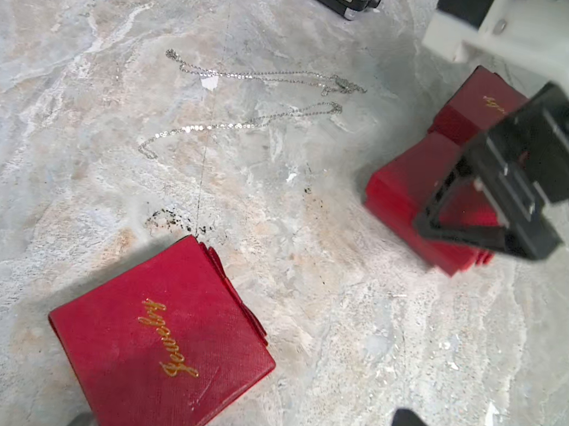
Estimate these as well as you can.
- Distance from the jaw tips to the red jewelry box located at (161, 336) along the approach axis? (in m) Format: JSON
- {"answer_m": 0.079}
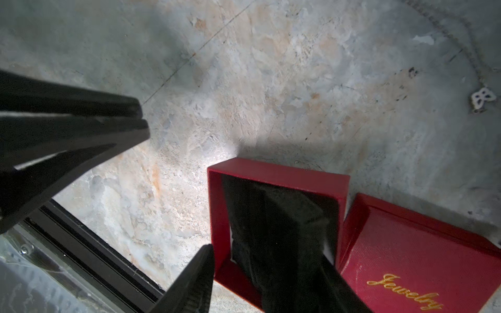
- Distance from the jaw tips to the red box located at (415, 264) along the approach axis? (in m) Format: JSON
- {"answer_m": 0.006}
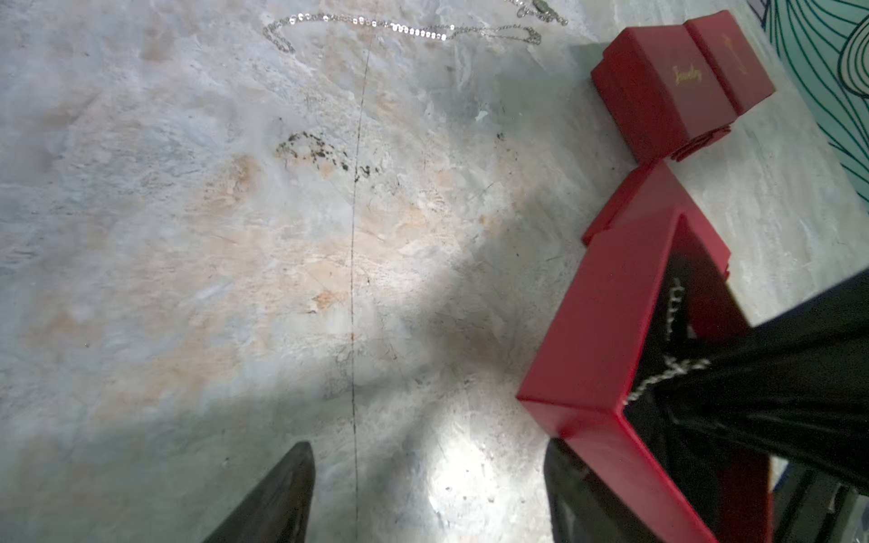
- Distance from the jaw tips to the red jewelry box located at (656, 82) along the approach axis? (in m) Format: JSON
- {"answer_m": 0.175}
